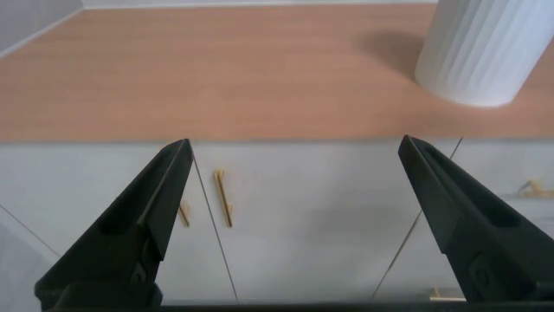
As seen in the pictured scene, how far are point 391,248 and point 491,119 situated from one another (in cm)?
37.6

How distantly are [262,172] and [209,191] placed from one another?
0.107 m

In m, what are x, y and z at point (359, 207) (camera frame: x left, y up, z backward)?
(-0.155, -0.089, -0.528)

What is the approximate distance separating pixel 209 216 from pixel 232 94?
24.0 centimetres

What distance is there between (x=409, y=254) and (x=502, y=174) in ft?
1.020

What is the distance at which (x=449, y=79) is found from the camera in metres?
0.415

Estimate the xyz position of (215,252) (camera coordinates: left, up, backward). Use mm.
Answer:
(146, -221, -671)

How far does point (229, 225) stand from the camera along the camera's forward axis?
542mm

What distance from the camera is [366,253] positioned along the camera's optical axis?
26.96 inches

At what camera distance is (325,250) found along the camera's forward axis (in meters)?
0.669

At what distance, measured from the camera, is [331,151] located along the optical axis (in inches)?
16.13

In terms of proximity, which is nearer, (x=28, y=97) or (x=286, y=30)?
(x=28, y=97)

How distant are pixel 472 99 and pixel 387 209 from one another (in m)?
0.235

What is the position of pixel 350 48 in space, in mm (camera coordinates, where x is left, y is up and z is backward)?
(-153, 235, -589)

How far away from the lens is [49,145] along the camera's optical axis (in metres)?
0.392

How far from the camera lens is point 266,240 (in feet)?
2.043

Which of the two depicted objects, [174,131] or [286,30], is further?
[286,30]

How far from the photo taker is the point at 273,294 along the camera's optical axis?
0.947 meters

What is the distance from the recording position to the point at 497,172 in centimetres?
46.8

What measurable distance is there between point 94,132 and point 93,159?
5.0 cm
